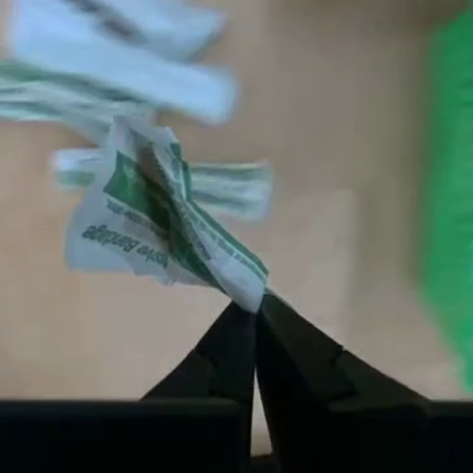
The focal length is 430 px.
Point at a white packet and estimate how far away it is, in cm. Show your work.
Position in the image: (59, 38)
Opposite edges: (10, 19), (237, 95)
Apparent size = sqrt((237 - 10)^2 + (95 - 19)^2) = 239 px
True size: about 8.9 cm
Distance from the camera = focal length * true size / apparent size = 430 * 8.9 / 239 = 16.0 cm
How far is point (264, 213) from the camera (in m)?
0.19
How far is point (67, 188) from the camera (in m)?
0.18
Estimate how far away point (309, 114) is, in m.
0.18
